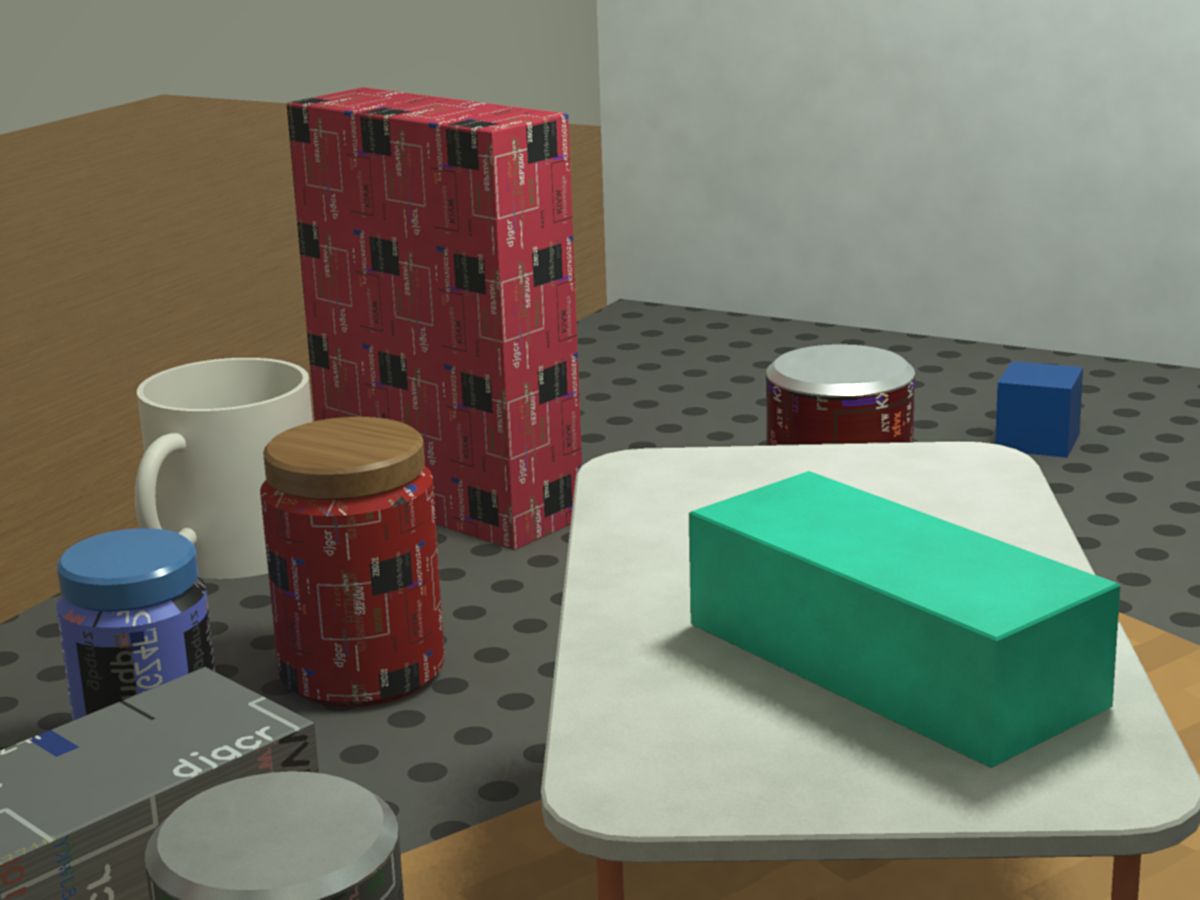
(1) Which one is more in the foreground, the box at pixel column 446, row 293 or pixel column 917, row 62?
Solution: Going with the box at pixel column 446, row 293.
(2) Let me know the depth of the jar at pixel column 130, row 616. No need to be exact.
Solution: Somewhere near 80 cm.
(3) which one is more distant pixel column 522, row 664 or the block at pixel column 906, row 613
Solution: Probably pixel column 522, row 664.
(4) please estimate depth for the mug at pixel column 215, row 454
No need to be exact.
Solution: About 100 cm.
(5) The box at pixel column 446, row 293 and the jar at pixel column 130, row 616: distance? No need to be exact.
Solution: Looks like 29 cm.
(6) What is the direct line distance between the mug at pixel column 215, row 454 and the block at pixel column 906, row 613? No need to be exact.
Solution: Straight line: 53 cm.
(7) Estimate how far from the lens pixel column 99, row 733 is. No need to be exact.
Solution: It's 72 cm away.
